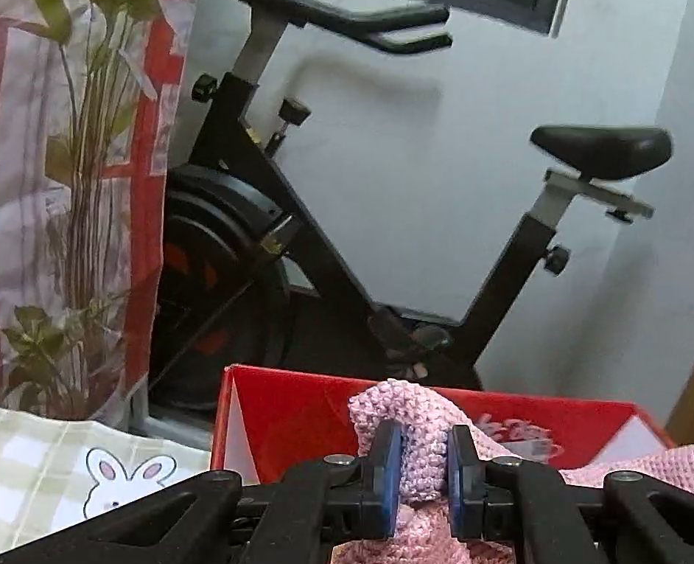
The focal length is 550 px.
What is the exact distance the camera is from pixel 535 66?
1.077 metres

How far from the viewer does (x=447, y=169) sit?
117.8 centimetres

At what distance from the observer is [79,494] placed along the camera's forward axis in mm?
347

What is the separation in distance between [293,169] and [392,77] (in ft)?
0.996

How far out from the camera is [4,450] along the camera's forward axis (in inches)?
14.31

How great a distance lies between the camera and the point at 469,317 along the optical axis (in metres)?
0.978

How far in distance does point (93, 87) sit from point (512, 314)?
1.010m

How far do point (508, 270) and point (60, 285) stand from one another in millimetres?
720

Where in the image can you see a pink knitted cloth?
(673, 469)

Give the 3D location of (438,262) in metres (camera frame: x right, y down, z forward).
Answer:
(0.207, -0.044, 1.241)

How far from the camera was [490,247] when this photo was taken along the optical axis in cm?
121.2

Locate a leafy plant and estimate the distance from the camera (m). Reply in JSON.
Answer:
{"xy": [90, 116], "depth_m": 0.629}

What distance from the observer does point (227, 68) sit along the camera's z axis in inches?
39.27

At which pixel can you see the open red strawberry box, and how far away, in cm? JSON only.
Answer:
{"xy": [298, 418], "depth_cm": 33.9}

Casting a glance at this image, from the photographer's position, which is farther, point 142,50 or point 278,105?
point 278,105

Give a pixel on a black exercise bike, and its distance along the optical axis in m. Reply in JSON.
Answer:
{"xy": [302, 217], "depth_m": 0.988}

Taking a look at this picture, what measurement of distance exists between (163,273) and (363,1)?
2.334ft

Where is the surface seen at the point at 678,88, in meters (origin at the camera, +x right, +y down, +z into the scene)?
(0.685, -0.423, 0.961)

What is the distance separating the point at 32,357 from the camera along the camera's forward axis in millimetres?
634

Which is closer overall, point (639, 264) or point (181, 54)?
point (181, 54)

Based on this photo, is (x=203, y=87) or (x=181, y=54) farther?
(x=203, y=87)
